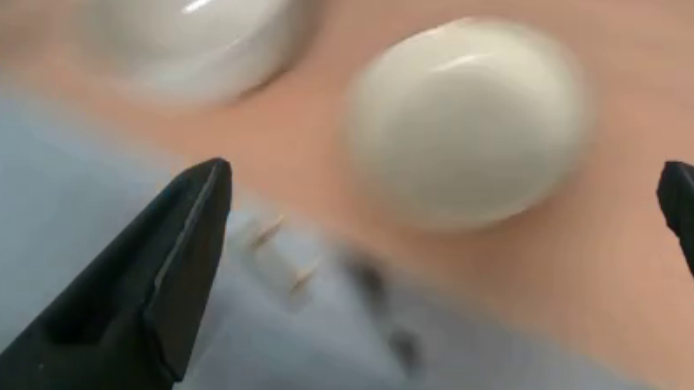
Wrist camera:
Q: Would you mind estimating how wide the small bowl at x=469, y=116 is, in m? Leave out the unit.
A: 0.144
Q: Which is the more faraway one, the small bowl at x=469, y=116 or the smaller bowl at x=195, y=7?
A: smaller bowl
